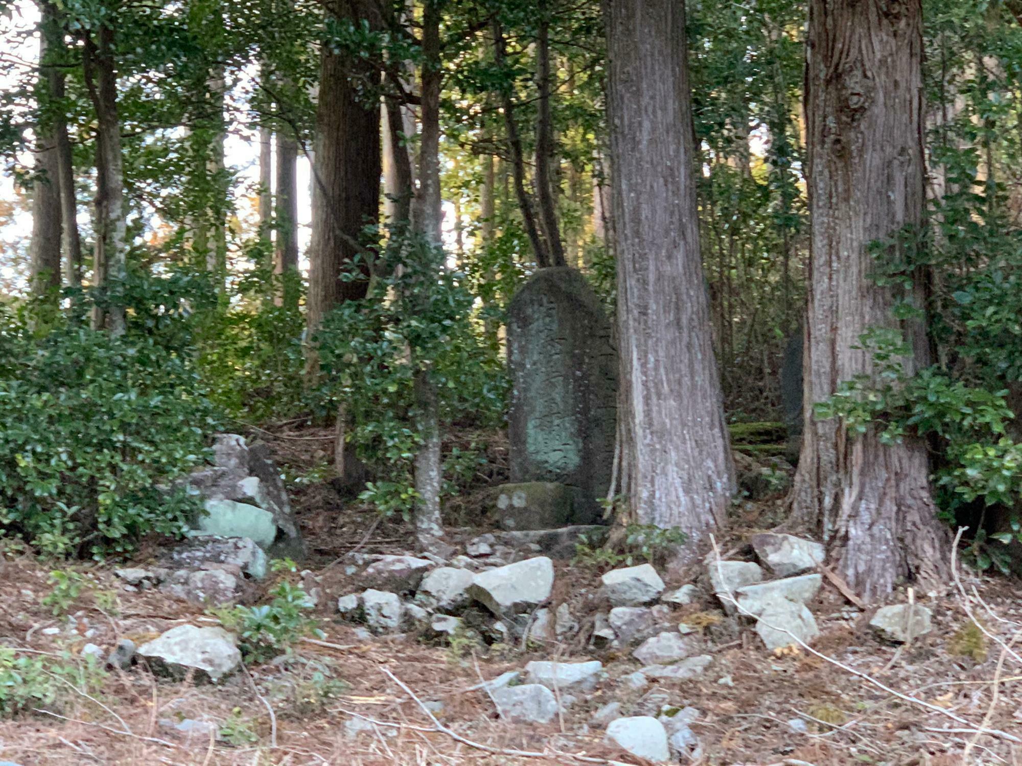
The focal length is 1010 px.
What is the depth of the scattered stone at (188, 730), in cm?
406.6
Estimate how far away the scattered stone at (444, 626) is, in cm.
582.0
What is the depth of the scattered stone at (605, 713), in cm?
443.8
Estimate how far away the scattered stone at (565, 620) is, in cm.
573.4
